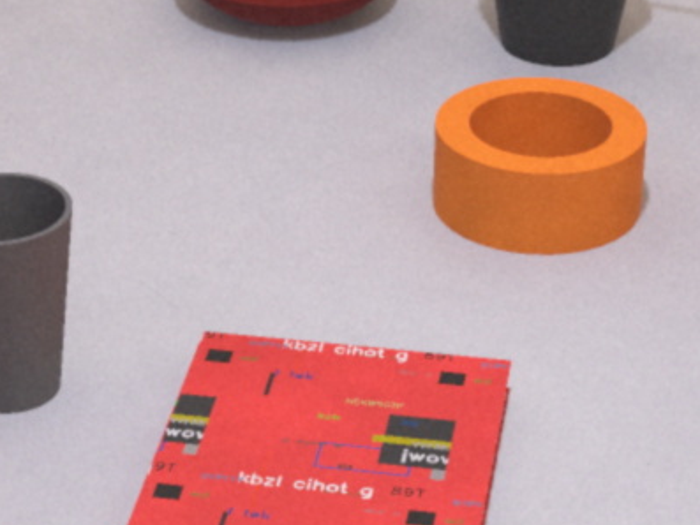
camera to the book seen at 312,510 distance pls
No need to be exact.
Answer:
The range from the camera to the book seen at 312,510 is 42 in.
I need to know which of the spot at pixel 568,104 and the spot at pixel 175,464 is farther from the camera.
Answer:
Of the spot at pixel 568,104 and the spot at pixel 175,464, the more distant from the viewpoint is the spot at pixel 568,104.
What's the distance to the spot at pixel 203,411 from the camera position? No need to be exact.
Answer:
The spot at pixel 203,411 has a depth from the camera of 44 in.
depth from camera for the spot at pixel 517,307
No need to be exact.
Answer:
From the viewpoint of this photo, the spot at pixel 517,307 is 49 in away.
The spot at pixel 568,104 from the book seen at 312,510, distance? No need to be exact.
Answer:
A straight line from the spot at pixel 568,104 to the book seen at 312,510 would be 14 in long.
